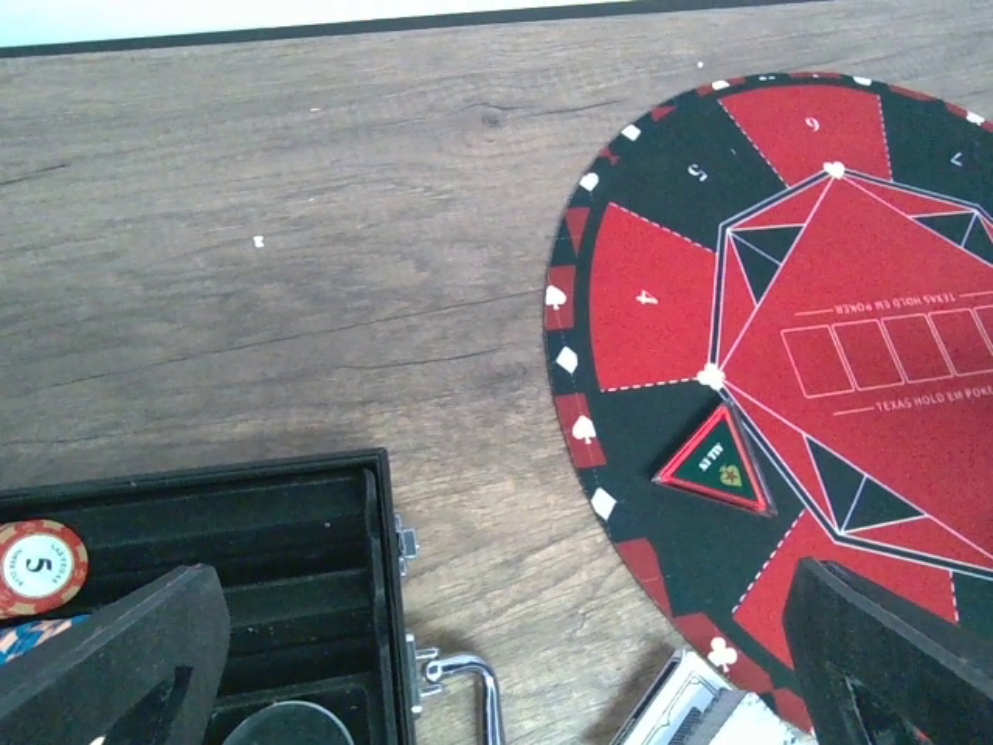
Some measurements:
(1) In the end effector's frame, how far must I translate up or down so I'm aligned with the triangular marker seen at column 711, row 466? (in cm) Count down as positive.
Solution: 11.7
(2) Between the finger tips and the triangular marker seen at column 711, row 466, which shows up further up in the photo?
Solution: The triangular marker seen at column 711, row 466.
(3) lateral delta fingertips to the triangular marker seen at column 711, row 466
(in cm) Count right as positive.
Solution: 11.7
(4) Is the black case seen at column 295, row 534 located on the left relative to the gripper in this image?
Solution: Yes.
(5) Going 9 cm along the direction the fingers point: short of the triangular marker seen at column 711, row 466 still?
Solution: Yes.
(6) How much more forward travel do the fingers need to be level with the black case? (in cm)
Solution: 16.2
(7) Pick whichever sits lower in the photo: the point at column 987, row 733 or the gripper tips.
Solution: The point at column 987, row 733.
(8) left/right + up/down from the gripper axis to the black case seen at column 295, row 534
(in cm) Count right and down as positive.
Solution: -10.1, 12.1
